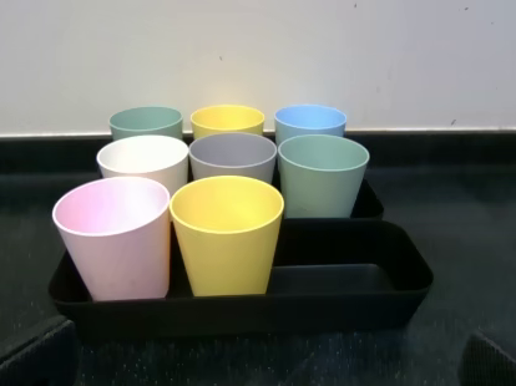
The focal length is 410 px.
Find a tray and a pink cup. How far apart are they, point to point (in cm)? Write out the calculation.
Tray: at (352, 278), depth ≈ 33.1 cm
Pink cup: at (111, 212), depth ≈ 28.8 cm
Gap in the image plane ≈ 19.0 cm
Depth gap = 33.1 − 28.8 = 4.3 cm
Straight-line distance = √(gap in the image plane² + depth gap²) = √(19.0² + 4.3²) = 19.5 cm
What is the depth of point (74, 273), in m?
0.288
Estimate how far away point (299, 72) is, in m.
0.448
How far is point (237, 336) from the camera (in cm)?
28.3
